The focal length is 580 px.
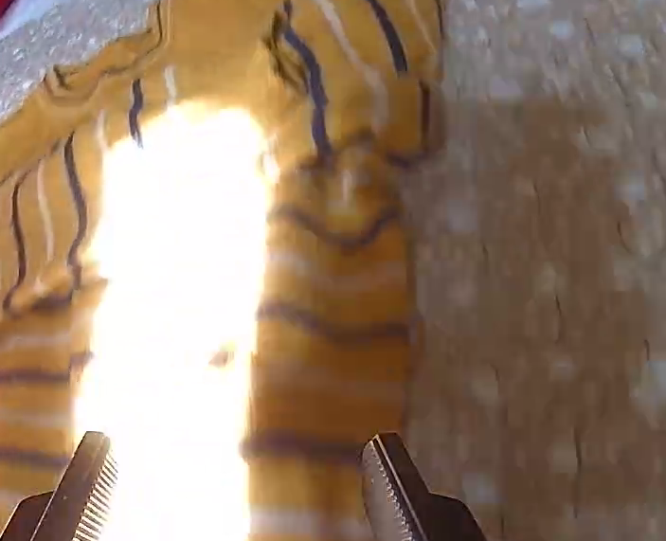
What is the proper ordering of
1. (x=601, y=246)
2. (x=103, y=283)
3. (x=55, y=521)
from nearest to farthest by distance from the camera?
(x=55, y=521) < (x=601, y=246) < (x=103, y=283)

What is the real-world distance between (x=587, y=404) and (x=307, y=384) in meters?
0.085

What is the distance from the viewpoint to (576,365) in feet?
0.539

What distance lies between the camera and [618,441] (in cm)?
14.7

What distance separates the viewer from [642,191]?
0.184 meters

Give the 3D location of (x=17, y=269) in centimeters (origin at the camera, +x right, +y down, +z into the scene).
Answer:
(-16.0, -0.1, 26.6)

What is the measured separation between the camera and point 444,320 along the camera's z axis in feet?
0.622

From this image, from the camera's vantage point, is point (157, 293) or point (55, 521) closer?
point (55, 521)

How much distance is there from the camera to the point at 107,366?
0.210 metres

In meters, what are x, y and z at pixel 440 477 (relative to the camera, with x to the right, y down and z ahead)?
(0.033, 0.060, 0.162)

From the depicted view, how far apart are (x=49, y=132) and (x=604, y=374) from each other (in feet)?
1.245

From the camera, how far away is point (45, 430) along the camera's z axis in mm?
214

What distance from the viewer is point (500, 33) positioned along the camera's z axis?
252 mm

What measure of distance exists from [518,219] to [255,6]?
20.0 cm

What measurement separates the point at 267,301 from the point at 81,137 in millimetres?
149

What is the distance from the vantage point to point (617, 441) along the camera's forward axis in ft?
0.484

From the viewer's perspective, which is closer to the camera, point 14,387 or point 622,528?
point 622,528

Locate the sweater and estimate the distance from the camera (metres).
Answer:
[327,322], 0.183 metres
